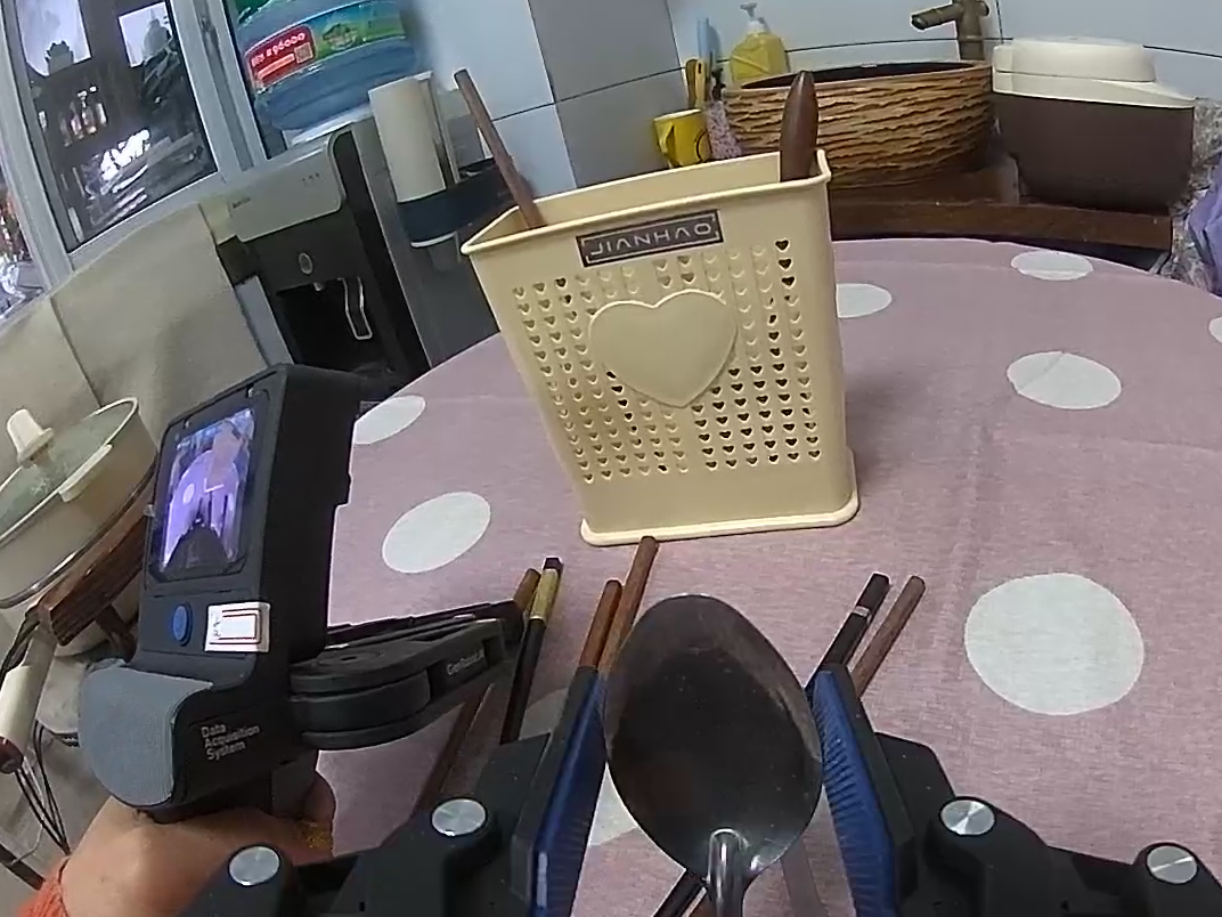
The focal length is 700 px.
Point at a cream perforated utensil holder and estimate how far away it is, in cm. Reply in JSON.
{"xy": [668, 314], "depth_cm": 25.4}
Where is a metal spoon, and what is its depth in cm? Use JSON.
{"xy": [713, 736], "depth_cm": 10.5}
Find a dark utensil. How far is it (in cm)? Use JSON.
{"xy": [801, 103], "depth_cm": 24.9}
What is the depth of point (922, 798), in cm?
8.3
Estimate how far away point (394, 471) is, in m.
0.442
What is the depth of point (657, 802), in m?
0.105
